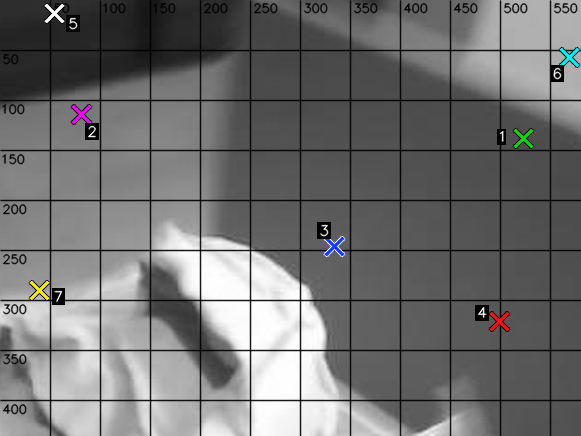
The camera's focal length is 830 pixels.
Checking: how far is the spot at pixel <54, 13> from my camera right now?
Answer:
3.30 meters.
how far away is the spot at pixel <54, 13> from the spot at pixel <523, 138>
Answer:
3.01 meters.
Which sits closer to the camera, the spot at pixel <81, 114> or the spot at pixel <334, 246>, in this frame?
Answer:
The spot at pixel <334, 246>.
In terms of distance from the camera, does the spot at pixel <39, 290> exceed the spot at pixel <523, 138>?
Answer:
Yes.
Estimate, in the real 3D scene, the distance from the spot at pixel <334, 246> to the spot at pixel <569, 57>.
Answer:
1.31 meters.
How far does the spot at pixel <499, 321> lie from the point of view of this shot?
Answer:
0.63 meters.
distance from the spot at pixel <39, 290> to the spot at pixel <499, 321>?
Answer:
1.80 meters.
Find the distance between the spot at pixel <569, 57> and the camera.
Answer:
1.84 meters.
